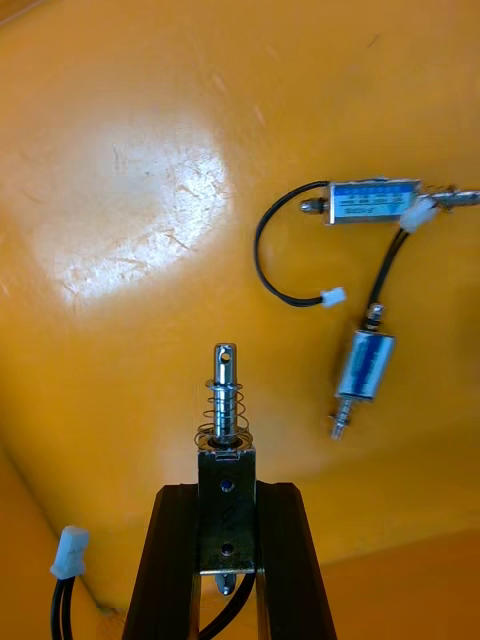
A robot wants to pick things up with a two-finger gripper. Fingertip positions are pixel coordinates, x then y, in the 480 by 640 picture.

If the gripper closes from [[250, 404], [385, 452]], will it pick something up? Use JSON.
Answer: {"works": false, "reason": "slips"}

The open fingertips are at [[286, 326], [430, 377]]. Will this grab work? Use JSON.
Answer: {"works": true}

